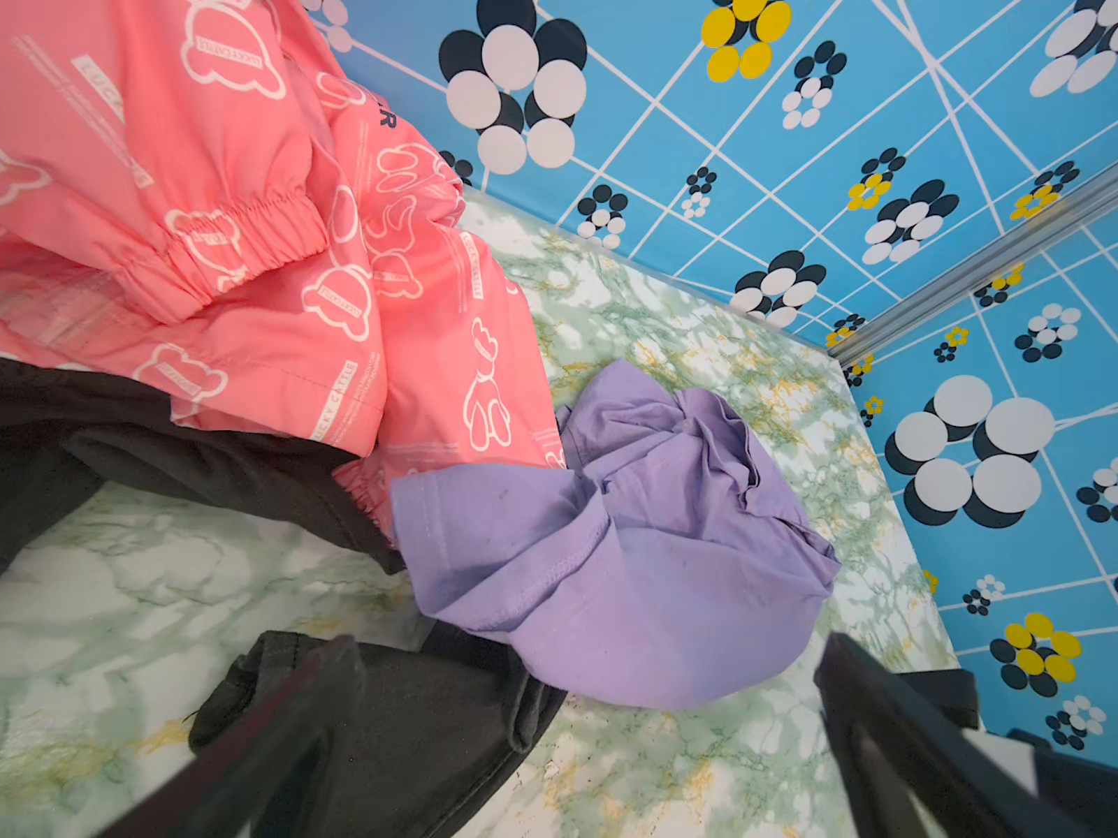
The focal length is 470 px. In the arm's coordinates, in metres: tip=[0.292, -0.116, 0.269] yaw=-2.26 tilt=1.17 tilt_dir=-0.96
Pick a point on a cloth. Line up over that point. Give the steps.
Cloth: at (650, 568)
Going straight down, the gripper lands at: (341, 723)
Offset right in the image ≈ 0.201 m
Offset up in the image ≈ 0.100 m
Image right, in the arm's axes = (cos(yaw), sin(yaw)) = (cos(-2.26), sin(-2.26)) = (-0.636, -0.772)
Image up, in the arm's axes = (-sin(yaw), cos(yaw)) = (0.772, -0.636)
Move = offset right * image right + offset up * image up = 0.201 * (-0.636, -0.772) + 0.100 * (0.772, -0.636) = (-0.051, -0.219) m
Goal = tip + move = (0.292, -0.116) + (-0.051, -0.219) = (0.241, -0.335) m
Distance to move = sqrt((-0.051)^2 + (-0.219)^2) = 0.225 m
Already lined up (within 0.02 m)? 0.225 >= 0.02, so no
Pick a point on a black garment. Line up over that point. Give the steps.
Black garment: at (44, 440)
Going straight down, the gripper lands at: (341, 723)
Offset right in the image ≈ -0.172 m
Offset up in the image ≈ 0.105 m
Image right, in the arm's axes = (cos(yaw), sin(yaw)) = (cos(-2.26), sin(-2.26)) = (-0.636, -0.772)
Image up, in the arm's axes = (-sin(yaw), cos(yaw)) = (0.772, -0.636)
Move = offset right * image right + offset up * image up = -0.172 * (-0.636, -0.772) + 0.105 * (0.772, -0.636) = (0.190, 0.066) m
Goal = tip + move = (0.292, -0.116) + (0.190, 0.066) = (0.482, -0.050) m
Distance to move = sqrt(0.190^2 + 0.066^2) = 0.201 m
Already lined up (within 0.02 m)? 0.201 >= 0.02, so no
